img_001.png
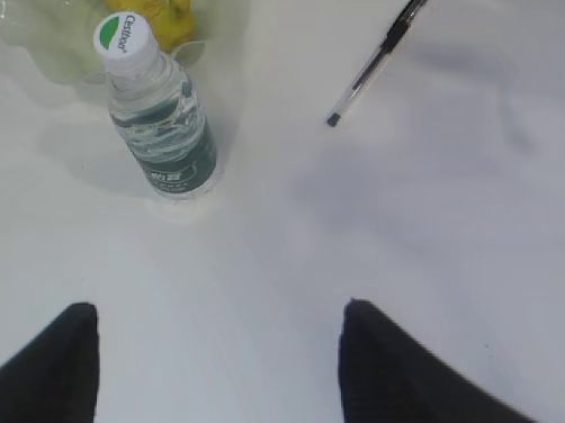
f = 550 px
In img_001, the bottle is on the left.
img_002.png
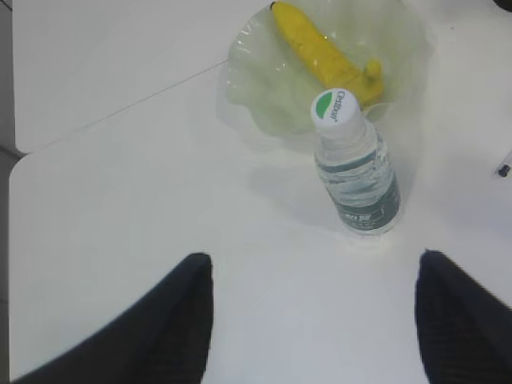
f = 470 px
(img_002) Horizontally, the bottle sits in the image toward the right.
